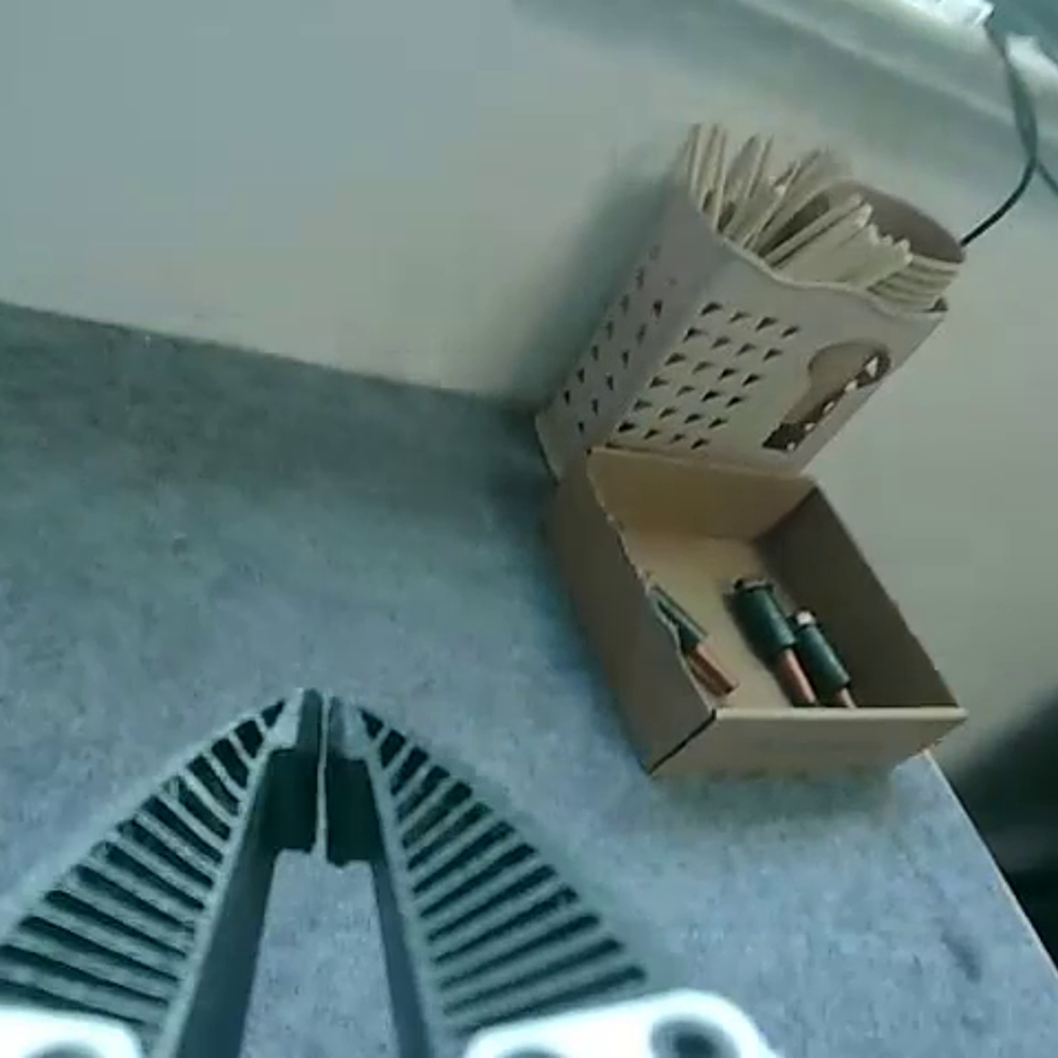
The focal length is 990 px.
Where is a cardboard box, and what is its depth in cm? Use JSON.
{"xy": [686, 523], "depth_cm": 64.5}
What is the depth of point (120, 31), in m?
0.449
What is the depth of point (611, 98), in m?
0.528
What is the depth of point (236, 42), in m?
0.463
